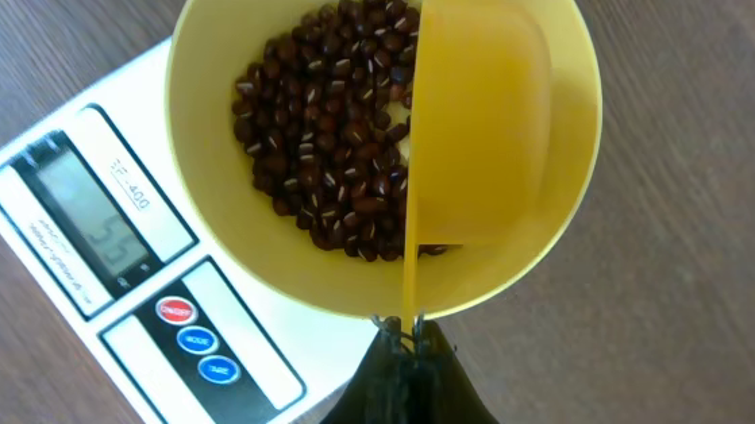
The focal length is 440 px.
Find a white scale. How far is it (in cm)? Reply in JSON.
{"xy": [214, 351], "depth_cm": 17.2}
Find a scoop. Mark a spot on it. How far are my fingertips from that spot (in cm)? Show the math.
Where the fingertips would meet: pixel (415, 341), depth ≈ 9.5 cm
Scoop: pixel (484, 68), depth ≈ 10.1 cm
Forward = object depth − fingertip depth = 10.1 − 9.5 = 0.6 cm
Right of the fingertips ≈ 1.6 cm
Down from the fingertips ≈ -6.1 cm
Straight-line distance = √(forward² + right² + down²) = √(0.6² + 1.6² + (-6.1)²) = 6.3 cm
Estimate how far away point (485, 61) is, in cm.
10.1
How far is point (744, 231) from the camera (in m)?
0.225
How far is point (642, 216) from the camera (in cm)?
21.8
